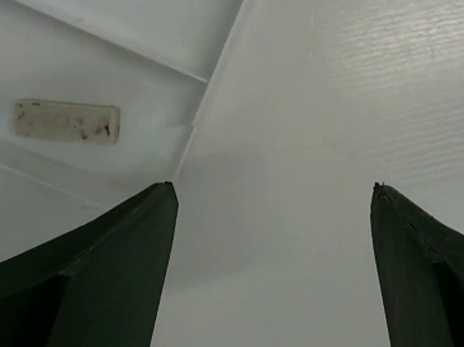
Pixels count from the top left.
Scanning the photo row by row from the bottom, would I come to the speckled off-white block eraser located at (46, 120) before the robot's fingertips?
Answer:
no
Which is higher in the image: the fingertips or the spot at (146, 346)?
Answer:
the fingertips
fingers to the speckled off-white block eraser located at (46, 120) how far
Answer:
18.2 centimeters
